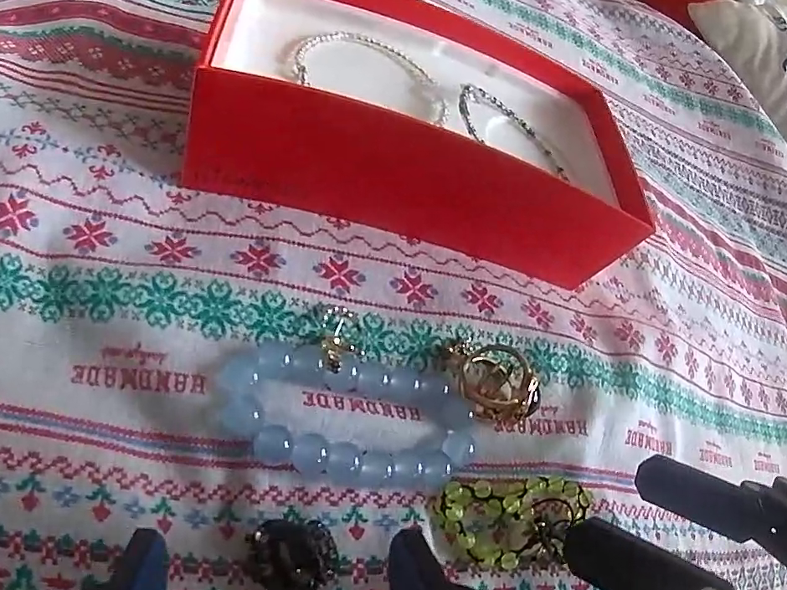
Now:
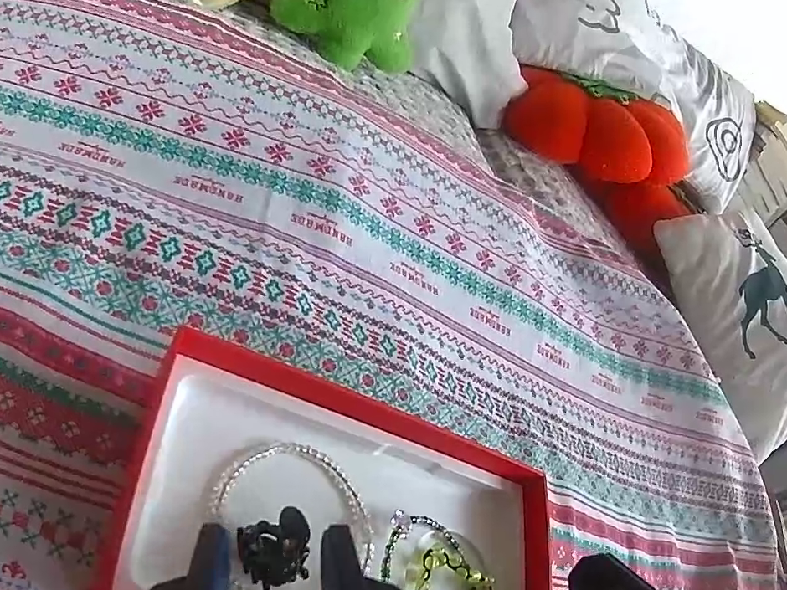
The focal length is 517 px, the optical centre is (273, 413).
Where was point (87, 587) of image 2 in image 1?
[180, 168]
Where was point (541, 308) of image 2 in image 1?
[578, 32]
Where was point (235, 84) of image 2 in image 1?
out of view
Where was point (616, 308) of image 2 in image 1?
[654, 44]
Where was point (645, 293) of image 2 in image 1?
[679, 34]
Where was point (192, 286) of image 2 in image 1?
out of view
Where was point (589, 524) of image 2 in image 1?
[669, 204]
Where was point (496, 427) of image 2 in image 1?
hidden
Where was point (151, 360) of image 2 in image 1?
hidden
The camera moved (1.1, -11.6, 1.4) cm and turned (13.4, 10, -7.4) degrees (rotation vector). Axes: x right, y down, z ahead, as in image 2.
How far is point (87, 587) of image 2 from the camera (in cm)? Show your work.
In image 1: (180, 168)
Lens distortion: too large to triangulate
Estimated depth: about 16.9 cm
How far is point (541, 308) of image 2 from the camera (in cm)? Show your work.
In image 1: (578, 32)
Lens distortion: too large to triangulate
Estimated depth: about 35.6 cm
